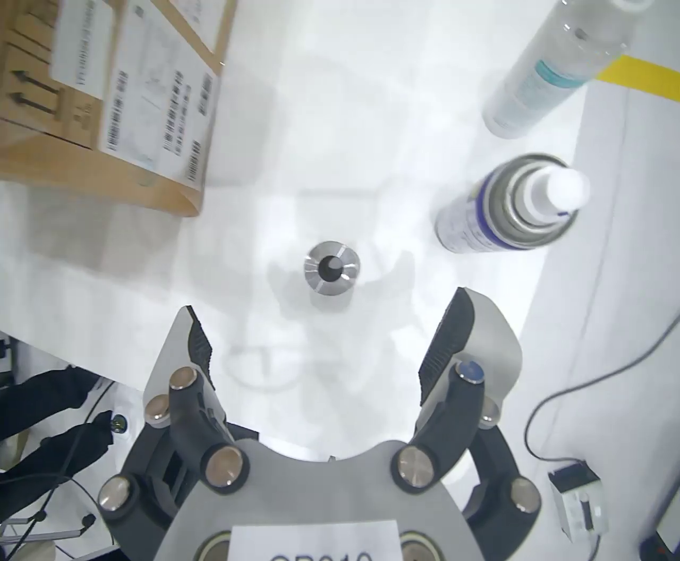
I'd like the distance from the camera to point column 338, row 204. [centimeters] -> 21.6 centimeters
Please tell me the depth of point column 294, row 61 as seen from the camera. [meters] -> 0.208 meters
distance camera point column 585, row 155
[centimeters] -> 63.9 centimeters
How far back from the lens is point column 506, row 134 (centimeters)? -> 17.8 centimeters
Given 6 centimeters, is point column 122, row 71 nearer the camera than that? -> no
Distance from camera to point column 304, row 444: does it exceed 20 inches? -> no
